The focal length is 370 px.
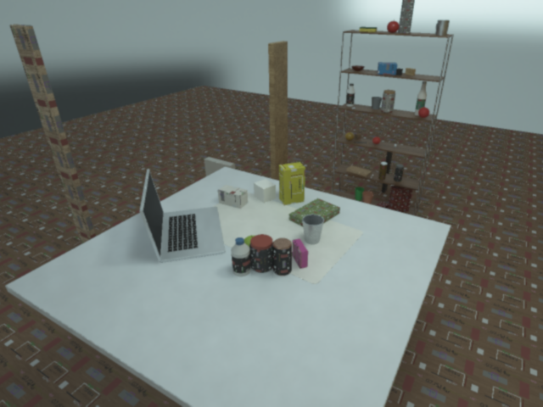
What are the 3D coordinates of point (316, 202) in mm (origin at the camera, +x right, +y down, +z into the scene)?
(204, -6, 1686)

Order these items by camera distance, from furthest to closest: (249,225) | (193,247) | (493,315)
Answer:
(493,315)
(249,225)
(193,247)

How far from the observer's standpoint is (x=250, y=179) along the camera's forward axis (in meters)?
1.99

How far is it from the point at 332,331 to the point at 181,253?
0.63m

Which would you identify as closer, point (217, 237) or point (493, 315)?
point (217, 237)

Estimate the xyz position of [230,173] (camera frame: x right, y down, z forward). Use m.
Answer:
(-0.227, -0.166, 2.062)

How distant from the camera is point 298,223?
1.58 meters

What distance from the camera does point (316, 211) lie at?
5.291ft

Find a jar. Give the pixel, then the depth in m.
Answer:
[261,253], 1.263 m

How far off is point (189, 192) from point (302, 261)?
808 mm

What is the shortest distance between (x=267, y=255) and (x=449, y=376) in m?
1.11

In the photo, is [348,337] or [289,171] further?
[289,171]

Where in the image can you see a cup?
[312, 231]

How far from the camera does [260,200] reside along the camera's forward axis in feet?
5.81

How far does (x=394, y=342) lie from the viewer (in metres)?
1.03

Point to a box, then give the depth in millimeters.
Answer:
[315,209], 1632 millimeters

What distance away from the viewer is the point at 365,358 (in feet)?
3.25

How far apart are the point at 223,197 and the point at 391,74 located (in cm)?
157.6

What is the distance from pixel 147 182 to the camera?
1.46 m

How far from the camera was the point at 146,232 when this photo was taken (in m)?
1.56
